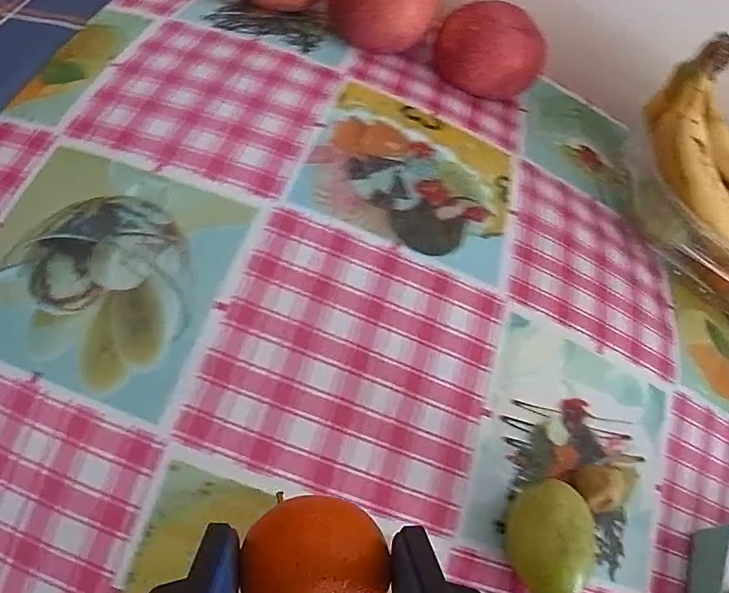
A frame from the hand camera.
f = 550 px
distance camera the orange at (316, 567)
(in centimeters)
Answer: Roughly 10.0 cm
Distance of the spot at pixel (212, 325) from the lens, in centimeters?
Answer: Roughly 22.3 cm
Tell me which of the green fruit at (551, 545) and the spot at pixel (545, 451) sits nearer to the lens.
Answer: The green fruit at (551, 545)
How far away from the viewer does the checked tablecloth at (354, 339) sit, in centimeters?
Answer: Roughly 24.0 cm
